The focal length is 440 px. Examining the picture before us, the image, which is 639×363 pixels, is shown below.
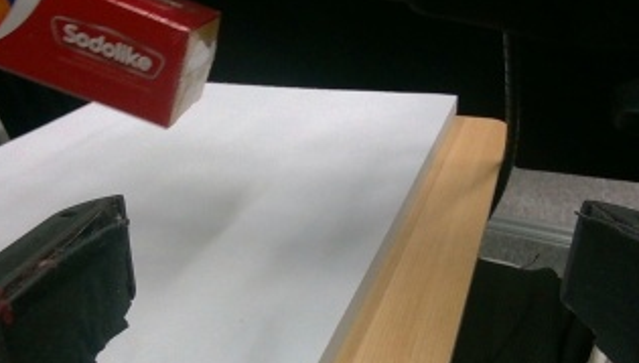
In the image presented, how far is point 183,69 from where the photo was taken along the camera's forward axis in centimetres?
20.6

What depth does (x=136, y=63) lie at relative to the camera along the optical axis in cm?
20.1

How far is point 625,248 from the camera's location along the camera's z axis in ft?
0.248

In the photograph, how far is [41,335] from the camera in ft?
0.207

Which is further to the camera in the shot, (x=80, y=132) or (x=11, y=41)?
(x=80, y=132)

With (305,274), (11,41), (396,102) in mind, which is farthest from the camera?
(396,102)

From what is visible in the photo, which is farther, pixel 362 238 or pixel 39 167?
pixel 39 167

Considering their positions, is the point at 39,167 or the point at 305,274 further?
the point at 39,167

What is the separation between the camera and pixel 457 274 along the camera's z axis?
0.300 metres

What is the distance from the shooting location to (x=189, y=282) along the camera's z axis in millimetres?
293

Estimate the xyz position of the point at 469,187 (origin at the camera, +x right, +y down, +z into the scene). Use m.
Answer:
(0.132, 0.006, 0.392)

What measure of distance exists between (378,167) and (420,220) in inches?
2.87

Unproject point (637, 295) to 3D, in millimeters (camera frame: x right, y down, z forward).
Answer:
(53, 19, 74)

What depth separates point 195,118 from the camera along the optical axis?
556mm

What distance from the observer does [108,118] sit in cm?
58.5

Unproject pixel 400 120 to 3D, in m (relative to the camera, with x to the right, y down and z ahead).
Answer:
(0.089, -0.067, 0.492)

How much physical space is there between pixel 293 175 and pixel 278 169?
2.0cm

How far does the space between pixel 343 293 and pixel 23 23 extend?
0.720 feet

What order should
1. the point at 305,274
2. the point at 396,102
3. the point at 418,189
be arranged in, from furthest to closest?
the point at 396,102, the point at 418,189, the point at 305,274

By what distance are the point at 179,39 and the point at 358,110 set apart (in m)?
0.352

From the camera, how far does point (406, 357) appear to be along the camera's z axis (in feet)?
0.804

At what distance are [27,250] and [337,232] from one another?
0.269 metres

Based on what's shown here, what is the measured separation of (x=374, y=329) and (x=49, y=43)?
0.229 metres
